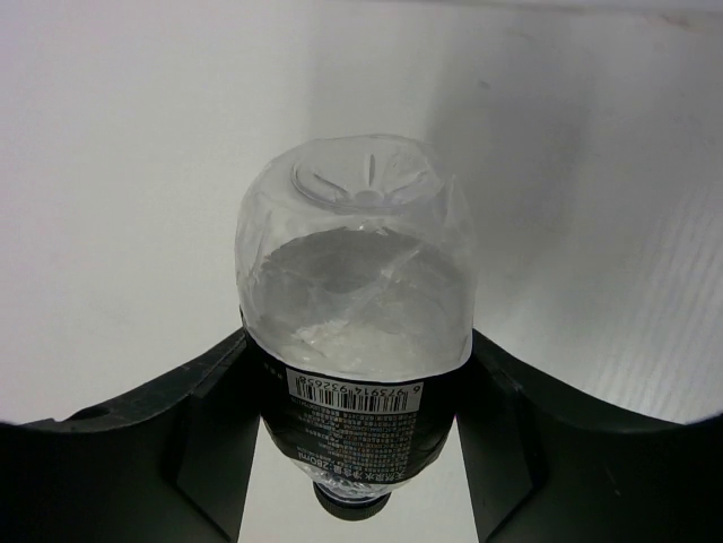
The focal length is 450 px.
[INFO] camera range to the spot at <81, 298>: 32 cm
[INFO] white desk pixel: <113, 171>
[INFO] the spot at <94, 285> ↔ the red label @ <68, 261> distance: Not visible
[INFO] the spot at <532, 113> camera distance: 17 cm
